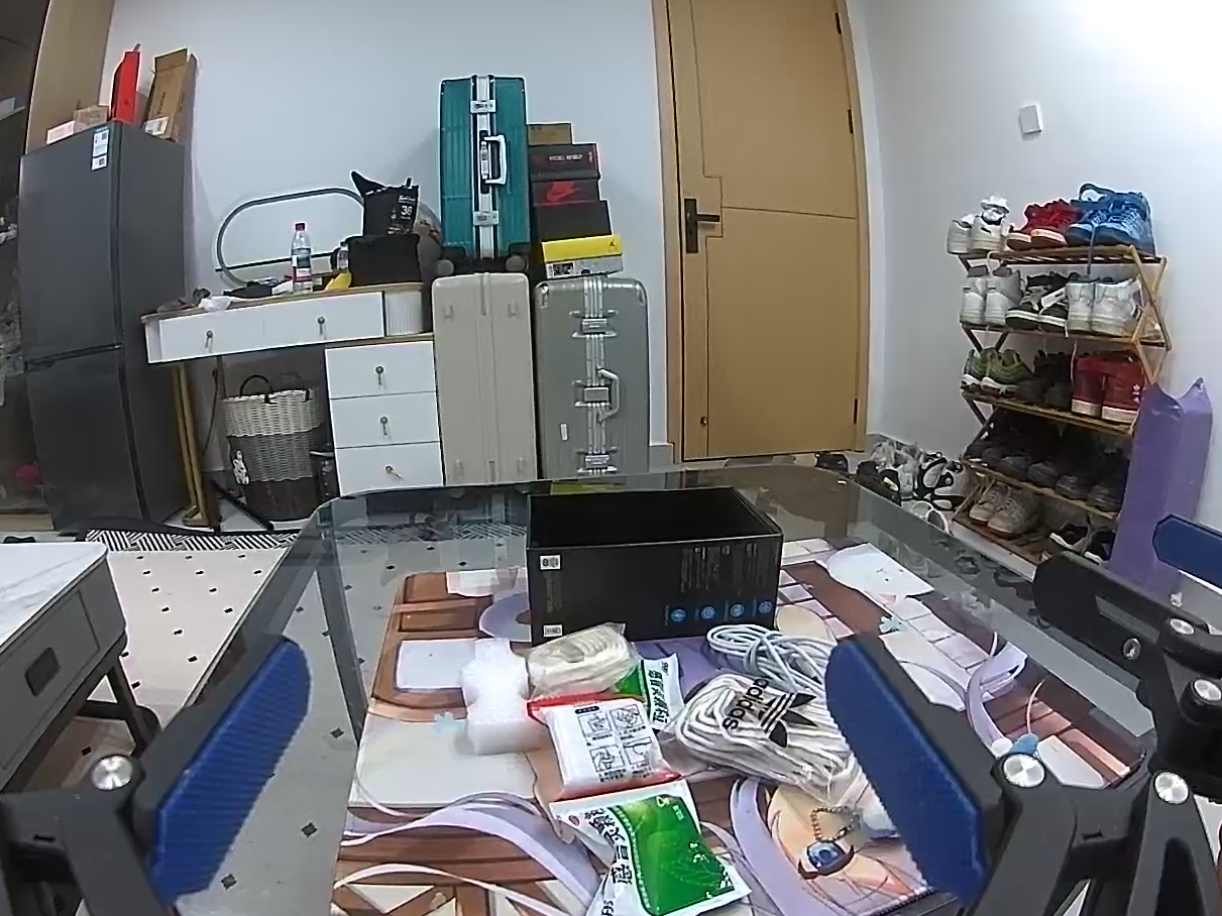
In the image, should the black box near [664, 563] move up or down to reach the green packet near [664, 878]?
down
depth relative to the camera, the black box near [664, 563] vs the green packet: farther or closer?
farther
